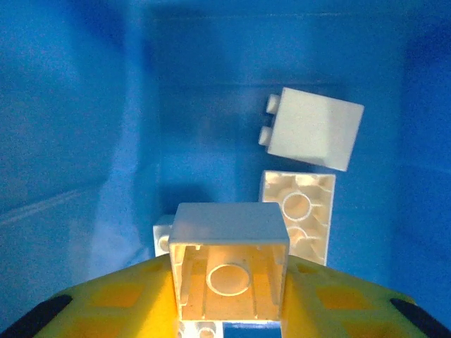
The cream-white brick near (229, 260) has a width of 1.3 inches.
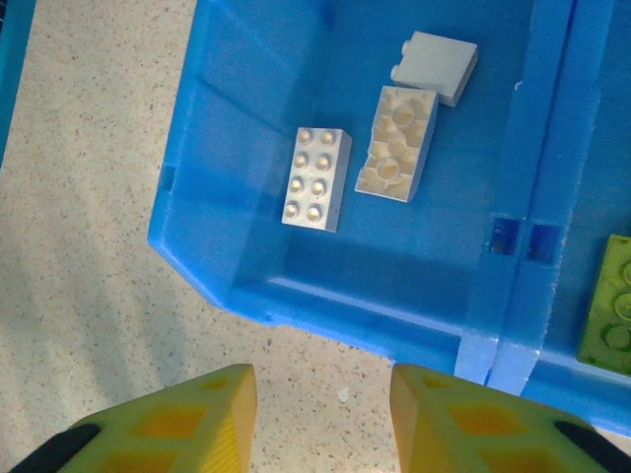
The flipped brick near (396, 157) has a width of 1.3 inches.
